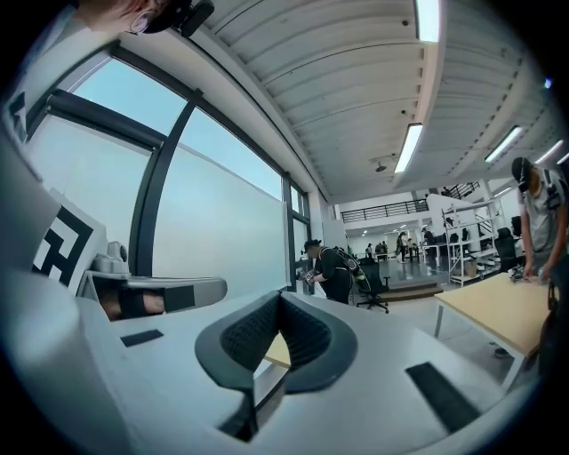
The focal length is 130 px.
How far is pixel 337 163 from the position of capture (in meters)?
2.325

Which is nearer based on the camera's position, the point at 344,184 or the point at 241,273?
the point at 241,273

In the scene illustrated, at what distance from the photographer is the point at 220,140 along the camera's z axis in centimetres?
111.6

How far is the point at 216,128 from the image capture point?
1066mm

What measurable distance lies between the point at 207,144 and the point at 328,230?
94.13 inches

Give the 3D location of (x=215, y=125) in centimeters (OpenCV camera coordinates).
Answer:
(-64.2, -101.5, 105.3)

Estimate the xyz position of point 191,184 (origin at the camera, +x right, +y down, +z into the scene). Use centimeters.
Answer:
(-64.5, -32.0, 84.1)

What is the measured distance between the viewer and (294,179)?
7.808ft

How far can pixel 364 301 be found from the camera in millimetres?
2257

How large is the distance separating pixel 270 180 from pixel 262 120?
809 mm

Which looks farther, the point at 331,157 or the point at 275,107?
the point at 331,157

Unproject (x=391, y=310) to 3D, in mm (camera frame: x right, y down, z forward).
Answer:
(2001, 1485, 1784)

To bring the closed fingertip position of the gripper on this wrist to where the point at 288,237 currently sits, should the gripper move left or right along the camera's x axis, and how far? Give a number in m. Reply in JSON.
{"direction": "right", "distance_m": 0.117}

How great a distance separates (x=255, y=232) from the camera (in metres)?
1.404

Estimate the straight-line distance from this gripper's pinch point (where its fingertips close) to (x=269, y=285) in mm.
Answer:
1513

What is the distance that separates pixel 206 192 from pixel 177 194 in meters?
0.236

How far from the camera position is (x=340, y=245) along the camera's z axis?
2.445 meters

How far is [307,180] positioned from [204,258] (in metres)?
2.196

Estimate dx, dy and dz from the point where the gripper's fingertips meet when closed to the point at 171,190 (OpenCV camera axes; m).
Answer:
(-0.706, -0.300, 0.606)

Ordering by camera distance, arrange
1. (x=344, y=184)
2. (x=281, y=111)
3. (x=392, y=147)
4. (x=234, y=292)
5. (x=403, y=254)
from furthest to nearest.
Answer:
(x=403, y=254)
(x=344, y=184)
(x=392, y=147)
(x=281, y=111)
(x=234, y=292)

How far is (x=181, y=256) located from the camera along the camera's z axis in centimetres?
74.3

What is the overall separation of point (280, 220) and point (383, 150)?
2.190m

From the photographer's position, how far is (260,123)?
123.5 centimetres

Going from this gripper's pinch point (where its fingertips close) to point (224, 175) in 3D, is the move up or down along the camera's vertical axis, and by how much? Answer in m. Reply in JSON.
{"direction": "up", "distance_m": 0.534}

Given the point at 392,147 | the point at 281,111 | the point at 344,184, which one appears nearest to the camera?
the point at 281,111

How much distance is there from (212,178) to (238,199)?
32.4 cm

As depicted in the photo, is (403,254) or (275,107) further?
(403,254)
